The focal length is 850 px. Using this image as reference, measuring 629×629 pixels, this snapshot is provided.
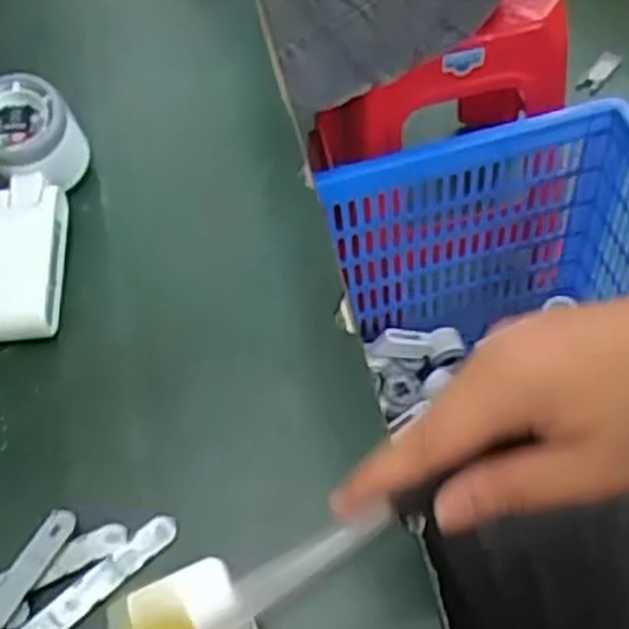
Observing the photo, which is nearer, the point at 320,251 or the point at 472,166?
the point at 320,251

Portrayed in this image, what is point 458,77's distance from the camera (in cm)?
109.2

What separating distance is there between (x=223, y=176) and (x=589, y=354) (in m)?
0.334

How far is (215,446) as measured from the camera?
47.2 centimetres

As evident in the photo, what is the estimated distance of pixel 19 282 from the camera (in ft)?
1.666

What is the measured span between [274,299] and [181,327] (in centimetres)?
6.1

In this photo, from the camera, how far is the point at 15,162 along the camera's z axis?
0.535 m

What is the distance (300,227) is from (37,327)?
0.171 metres

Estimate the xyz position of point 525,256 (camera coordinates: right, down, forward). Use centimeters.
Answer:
(31.0, -8.3, 124.0)

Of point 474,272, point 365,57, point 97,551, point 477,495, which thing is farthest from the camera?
point 474,272

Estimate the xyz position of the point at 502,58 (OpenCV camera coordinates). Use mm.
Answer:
(241, -323, 1113)

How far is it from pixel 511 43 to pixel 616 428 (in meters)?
0.893

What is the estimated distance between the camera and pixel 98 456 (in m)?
0.462

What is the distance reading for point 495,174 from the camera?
1.101 meters

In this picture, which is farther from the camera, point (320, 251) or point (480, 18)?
point (480, 18)

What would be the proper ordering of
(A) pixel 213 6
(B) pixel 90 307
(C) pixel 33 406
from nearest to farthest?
(C) pixel 33 406 < (B) pixel 90 307 < (A) pixel 213 6

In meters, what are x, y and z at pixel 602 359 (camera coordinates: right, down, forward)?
(0.108, 0.017, 0.312)

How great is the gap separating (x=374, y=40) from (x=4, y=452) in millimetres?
682

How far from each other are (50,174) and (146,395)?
15.3 cm

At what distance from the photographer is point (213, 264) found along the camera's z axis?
56.1 centimetres

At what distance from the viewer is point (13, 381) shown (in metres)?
0.493

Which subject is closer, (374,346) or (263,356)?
(263,356)

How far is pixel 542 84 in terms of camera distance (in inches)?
47.19
